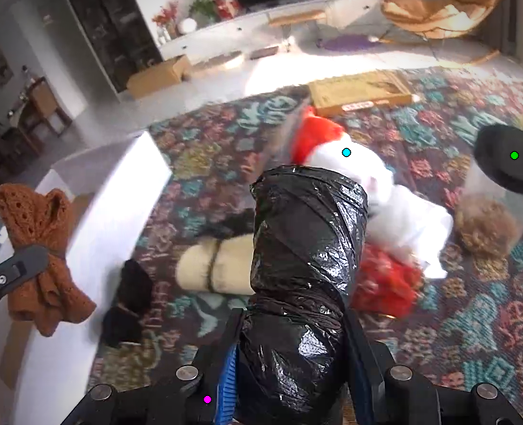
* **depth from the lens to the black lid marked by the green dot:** 16.9 cm
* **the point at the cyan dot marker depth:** 25.2 cm
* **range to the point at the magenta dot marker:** 6.5 cm
